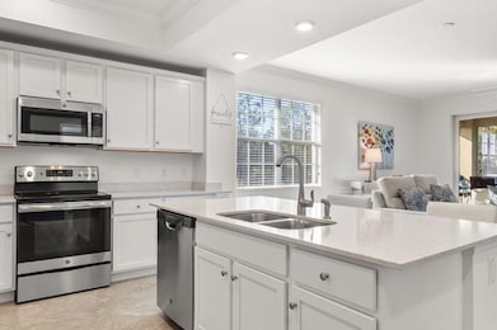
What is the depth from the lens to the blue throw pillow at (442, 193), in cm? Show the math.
Opposite edges: (430, 198), (457, 199)
Actual size parallel to the image plane ≈ 38.9 cm
Apparent size = sqrt((457 - 430)^2 + (199 - 198)^2) = 27 px
Focal length ≈ 380 px
Distance = focal length * actual size / apparent size = 380 * 38.9 / 27 = 547.5 cm
